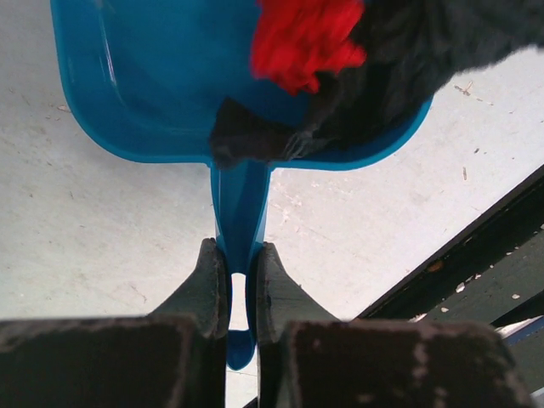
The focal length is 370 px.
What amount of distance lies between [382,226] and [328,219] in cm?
2.8

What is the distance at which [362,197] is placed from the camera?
0.176 metres

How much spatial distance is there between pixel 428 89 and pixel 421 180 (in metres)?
0.066

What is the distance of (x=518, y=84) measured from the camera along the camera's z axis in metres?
0.150

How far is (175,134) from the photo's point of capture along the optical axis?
0.134 m

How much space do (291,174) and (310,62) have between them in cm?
6.3

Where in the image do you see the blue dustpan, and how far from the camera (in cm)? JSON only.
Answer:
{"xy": [144, 85], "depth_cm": 13.2}

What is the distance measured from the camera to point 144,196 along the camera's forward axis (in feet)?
0.562

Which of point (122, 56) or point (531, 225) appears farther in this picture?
point (531, 225)

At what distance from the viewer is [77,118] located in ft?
0.374

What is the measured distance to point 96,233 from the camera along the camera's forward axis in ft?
0.596

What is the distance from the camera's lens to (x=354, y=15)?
10.4 cm

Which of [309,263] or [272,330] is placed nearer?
[272,330]

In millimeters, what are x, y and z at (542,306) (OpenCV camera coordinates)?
(154, 58, 215)

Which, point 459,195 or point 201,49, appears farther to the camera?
point 459,195

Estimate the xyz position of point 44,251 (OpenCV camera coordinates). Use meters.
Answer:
(-0.121, 0.025, 0.187)

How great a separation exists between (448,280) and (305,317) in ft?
0.542

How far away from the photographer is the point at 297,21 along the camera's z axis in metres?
0.109
